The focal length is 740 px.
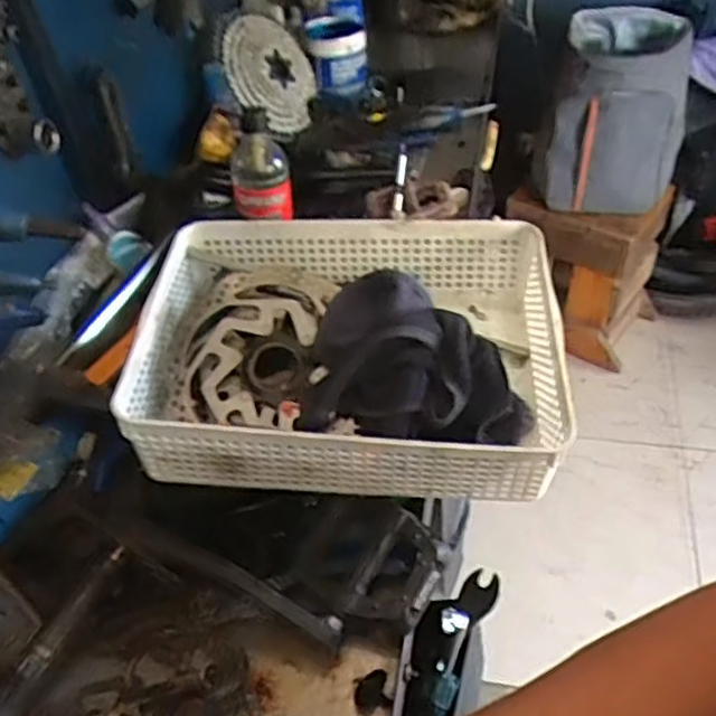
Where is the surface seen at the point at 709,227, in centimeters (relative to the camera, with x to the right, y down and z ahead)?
(95.0, -35.2, 199.0)

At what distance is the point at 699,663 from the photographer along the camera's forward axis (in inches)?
14.61

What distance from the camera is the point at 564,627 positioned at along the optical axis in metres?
1.382

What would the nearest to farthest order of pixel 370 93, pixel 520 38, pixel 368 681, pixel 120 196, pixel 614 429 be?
pixel 368 681, pixel 120 196, pixel 370 93, pixel 520 38, pixel 614 429

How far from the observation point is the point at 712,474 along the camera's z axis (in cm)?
161.2

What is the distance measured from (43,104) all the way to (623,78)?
1.209 meters

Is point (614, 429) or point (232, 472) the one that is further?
point (614, 429)

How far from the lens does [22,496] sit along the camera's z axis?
25.56 inches

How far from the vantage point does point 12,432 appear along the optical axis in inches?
26.57

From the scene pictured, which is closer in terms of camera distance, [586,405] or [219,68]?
[219,68]

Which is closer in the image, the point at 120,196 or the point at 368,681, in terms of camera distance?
the point at 368,681

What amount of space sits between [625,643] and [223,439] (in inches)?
11.27

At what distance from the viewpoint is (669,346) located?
6.183 feet

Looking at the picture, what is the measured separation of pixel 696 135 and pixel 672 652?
1.599 m

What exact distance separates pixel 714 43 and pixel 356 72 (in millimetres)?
900

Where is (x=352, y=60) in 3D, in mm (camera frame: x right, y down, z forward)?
(-8, -463, 1150)

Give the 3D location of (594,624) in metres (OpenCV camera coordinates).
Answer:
(0.446, 0.503, 1.390)

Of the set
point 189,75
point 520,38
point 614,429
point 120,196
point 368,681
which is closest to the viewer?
point 368,681

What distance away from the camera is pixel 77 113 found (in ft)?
2.555

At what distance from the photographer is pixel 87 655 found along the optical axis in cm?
58.4

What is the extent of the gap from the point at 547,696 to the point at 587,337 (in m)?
1.536

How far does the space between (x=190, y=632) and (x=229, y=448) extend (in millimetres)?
172

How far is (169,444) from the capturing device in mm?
530
